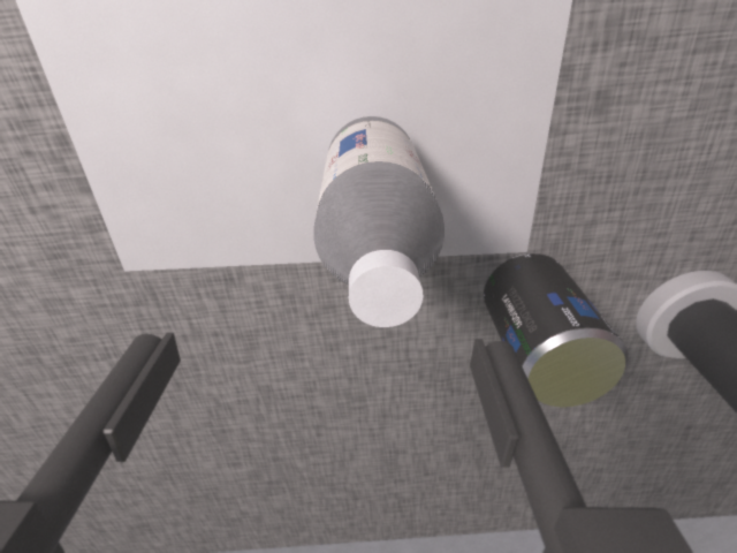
Prompt: Would a 6 inches advance of the TCP along its approach vector fall short of the bottle? Answer in JSON.
Response: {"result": false}

Prompt: Compute the lateral displacement of the bottle from the center of the fingertips. In inches, please. Answer in JSON. Use signs: + is right.
Response: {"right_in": 0.7}

Prompt: What's the approach-axis offset to the spot at pixel (48, 52) from the fingertips in inches? Answer in JSON.
Response: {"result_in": 8.2}

